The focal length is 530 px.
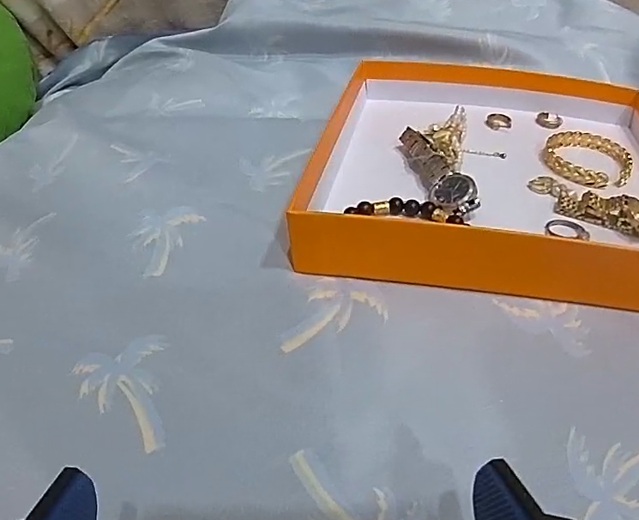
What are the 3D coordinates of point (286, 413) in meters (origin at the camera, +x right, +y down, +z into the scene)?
(-0.010, 0.050, 0.167)

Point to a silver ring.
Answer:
(568, 230)

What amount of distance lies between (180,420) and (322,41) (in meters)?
0.332

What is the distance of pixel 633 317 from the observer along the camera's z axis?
19.2 centimetres

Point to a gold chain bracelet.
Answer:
[587,157]

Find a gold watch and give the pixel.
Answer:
(611, 213)

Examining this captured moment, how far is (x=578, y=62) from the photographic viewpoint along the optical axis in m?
0.358

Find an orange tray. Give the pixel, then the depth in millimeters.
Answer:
(512, 267), 198 millimeters

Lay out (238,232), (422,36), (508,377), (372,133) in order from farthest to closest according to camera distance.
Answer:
(422,36) → (372,133) → (238,232) → (508,377)

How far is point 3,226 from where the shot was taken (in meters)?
0.277

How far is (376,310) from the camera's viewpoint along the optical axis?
8.03 inches

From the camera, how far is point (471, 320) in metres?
0.196

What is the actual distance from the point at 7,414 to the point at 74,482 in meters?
0.105

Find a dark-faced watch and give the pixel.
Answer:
(439, 171)

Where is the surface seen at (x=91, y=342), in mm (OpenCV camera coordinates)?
(-92, 32, 198)

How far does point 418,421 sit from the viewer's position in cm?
16.1

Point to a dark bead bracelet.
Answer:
(396, 208)

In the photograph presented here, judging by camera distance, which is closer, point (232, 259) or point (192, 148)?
point (232, 259)

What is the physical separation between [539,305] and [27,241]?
26.0cm

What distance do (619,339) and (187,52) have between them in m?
0.399

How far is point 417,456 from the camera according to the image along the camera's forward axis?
0.150 m

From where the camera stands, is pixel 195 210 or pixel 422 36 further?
pixel 422 36

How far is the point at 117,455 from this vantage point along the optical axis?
154 mm
